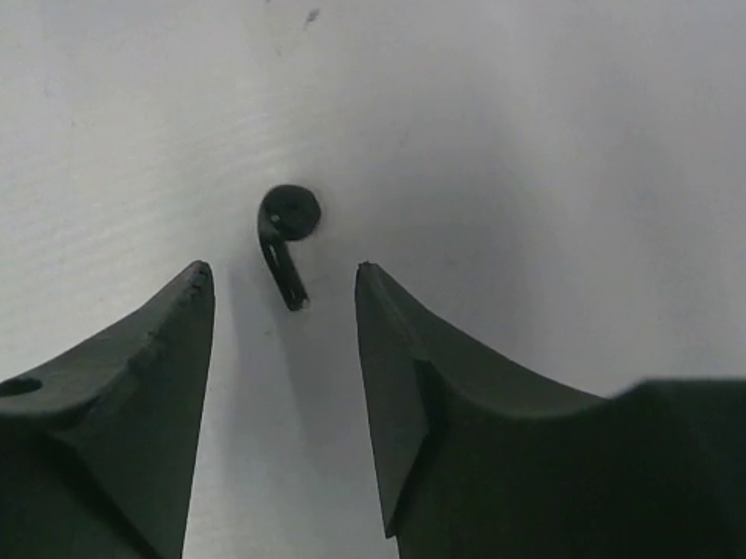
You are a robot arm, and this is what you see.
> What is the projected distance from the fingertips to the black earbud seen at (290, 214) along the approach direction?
18 mm
